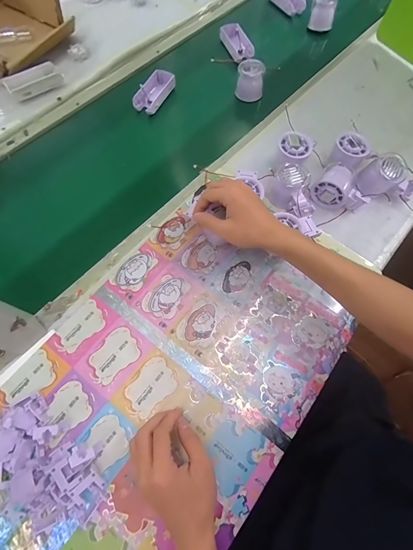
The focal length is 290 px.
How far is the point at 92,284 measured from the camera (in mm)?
439

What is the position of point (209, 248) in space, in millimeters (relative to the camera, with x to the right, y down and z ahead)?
(5, -43, 464)

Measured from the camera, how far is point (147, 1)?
726mm

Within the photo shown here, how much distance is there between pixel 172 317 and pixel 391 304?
0.908ft

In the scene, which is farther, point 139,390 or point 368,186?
point 368,186

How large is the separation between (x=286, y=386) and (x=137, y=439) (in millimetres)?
201

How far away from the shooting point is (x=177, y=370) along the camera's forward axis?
0.393 meters

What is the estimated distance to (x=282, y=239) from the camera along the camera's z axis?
14.42 inches

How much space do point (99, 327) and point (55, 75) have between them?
0.534m

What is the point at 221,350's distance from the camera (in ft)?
1.333

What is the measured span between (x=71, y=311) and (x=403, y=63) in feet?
2.764

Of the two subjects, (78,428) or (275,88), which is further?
(275,88)

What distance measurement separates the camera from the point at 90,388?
378mm

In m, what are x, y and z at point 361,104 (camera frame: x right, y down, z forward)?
(0.319, -0.350, 0.592)

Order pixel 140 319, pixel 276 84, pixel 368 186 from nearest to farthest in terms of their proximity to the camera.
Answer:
pixel 140 319
pixel 368 186
pixel 276 84

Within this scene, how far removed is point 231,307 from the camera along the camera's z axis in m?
0.431

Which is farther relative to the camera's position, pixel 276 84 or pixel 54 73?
pixel 276 84

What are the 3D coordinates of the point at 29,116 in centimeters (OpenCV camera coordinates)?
(-34.8, -31.2, 56.8)

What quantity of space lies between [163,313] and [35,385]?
187mm

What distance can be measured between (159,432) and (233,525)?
0.150 m

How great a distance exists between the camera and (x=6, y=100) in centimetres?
57.5

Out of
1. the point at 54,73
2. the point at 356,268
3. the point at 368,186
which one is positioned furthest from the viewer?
the point at 54,73

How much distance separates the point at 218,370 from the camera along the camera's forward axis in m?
0.396
